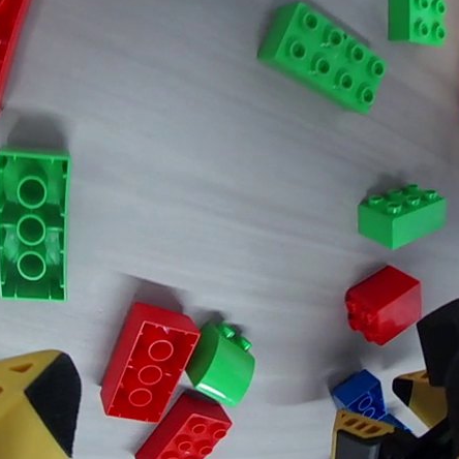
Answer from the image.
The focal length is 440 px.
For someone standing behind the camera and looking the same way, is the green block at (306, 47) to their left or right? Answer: right
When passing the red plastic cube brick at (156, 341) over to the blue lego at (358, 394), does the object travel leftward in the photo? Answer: no
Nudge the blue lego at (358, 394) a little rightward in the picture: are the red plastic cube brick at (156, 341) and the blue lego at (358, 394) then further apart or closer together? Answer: further apart
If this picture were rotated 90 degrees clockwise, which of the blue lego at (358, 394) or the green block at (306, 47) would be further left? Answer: the blue lego
